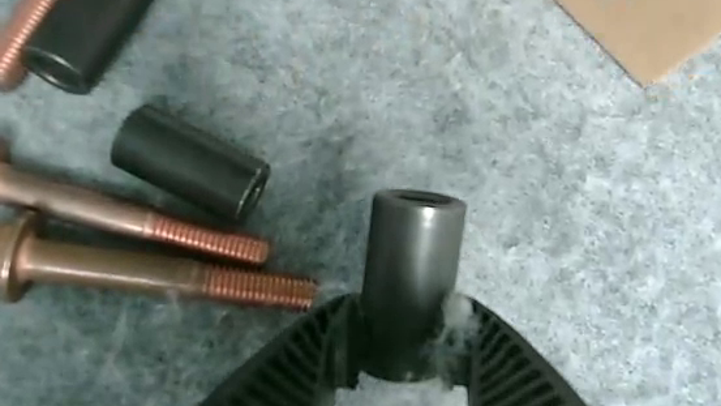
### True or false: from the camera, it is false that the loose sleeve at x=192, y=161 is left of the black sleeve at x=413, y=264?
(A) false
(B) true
A

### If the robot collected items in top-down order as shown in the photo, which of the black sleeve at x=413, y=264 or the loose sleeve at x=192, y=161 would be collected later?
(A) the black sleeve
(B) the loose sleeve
A

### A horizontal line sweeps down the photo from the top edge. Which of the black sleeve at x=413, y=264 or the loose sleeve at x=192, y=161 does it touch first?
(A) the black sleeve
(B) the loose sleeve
B

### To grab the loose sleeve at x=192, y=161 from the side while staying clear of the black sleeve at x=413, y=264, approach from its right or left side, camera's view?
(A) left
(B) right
A

